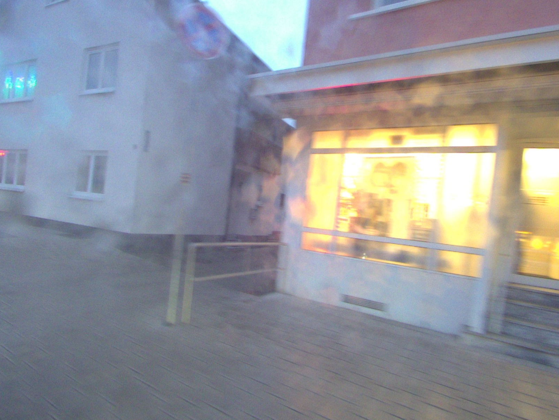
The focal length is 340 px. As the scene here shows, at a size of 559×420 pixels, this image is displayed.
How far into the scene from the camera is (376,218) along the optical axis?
219 inches

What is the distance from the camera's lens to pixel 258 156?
13267 mm

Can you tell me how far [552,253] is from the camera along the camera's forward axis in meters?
6.72

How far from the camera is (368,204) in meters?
5.70

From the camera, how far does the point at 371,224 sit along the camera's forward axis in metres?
5.66

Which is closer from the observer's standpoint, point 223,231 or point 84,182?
point 84,182

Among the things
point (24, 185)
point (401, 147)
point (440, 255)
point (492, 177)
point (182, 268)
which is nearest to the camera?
point (492, 177)

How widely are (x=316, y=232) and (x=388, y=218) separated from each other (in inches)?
48.1

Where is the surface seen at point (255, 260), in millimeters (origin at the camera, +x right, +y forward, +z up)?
(-784, 11006, -1563)

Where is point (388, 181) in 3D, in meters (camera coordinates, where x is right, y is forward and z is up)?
(1.71, 5.51, 0.43)

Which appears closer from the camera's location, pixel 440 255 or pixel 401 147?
pixel 440 255

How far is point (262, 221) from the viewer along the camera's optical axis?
14297mm

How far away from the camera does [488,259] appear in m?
4.51

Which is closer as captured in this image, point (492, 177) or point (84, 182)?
point (492, 177)

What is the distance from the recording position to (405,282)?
519 centimetres

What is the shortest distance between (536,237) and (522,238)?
18 centimetres

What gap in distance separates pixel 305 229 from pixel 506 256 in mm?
3138

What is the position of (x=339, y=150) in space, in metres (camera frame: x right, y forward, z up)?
(1.01, 5.90, 0.96)

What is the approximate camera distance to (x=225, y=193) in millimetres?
11729

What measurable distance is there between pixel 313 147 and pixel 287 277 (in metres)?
2.28

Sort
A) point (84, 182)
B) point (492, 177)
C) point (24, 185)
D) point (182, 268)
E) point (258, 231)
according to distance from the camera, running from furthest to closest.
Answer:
point (258, 231) > point (24, 185) > point (84, 182) > point (182, 268) > point (492, 177)

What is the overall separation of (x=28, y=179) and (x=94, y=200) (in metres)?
3.28

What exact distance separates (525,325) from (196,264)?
22.3 ft
